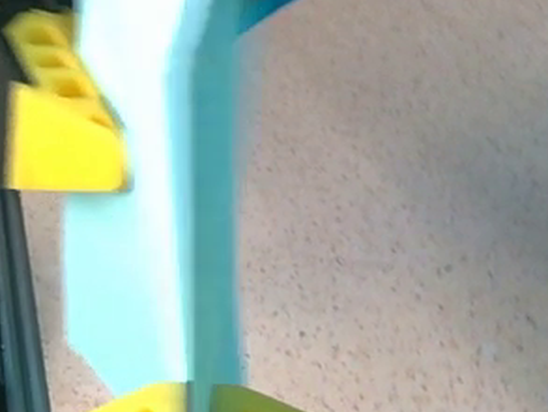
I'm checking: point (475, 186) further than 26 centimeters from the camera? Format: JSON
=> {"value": true}
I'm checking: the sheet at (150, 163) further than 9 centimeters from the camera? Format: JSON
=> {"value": true}
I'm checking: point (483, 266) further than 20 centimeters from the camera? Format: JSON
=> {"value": true}
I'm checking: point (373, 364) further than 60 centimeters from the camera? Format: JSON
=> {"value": false}
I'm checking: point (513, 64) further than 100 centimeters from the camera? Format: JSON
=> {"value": false}
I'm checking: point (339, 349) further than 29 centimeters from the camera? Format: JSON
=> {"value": true}
